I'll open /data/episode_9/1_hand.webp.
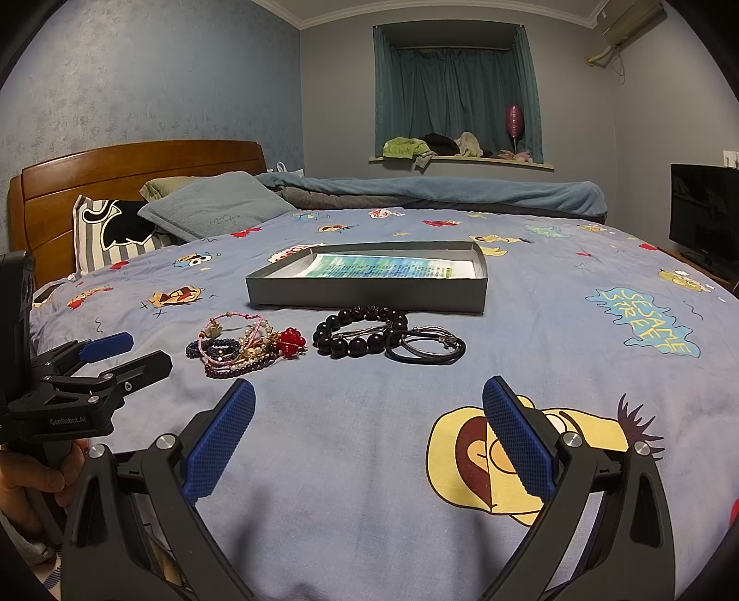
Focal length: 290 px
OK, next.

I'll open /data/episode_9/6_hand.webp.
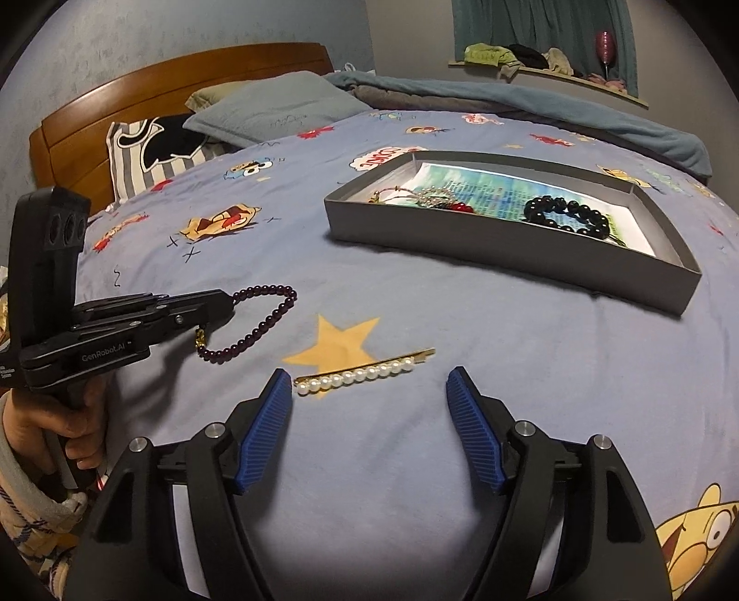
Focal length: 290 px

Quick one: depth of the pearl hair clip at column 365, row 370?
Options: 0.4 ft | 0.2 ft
0.4 ft
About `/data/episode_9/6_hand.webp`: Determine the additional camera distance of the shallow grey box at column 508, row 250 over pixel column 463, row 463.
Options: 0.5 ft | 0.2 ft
0.2 ft
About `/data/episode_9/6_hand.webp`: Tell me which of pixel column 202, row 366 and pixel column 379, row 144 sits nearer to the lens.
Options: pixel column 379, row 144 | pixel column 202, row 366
pixel column 202, row 366
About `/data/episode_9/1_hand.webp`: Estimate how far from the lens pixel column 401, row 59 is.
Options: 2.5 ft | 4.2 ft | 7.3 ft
7.3 ft
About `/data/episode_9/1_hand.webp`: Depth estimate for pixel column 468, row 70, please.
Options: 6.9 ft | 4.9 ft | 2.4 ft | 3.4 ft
6.9 ft
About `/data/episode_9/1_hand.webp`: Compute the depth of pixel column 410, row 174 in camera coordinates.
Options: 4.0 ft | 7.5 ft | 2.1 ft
7.5 ft
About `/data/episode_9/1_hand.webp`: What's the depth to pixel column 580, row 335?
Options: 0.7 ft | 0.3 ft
0.7 ft
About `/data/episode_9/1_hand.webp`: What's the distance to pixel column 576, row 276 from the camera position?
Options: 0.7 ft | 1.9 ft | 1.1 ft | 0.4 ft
1.1 ft
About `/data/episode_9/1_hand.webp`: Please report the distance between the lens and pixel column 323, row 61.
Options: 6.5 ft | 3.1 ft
6.5 ft
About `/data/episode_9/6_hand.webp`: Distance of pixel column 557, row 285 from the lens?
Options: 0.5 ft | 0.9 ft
0.5 ft
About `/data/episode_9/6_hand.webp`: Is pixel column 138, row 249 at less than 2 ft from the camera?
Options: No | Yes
Yes
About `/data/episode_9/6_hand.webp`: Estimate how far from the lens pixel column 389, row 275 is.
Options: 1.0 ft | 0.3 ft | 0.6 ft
0.6 ft
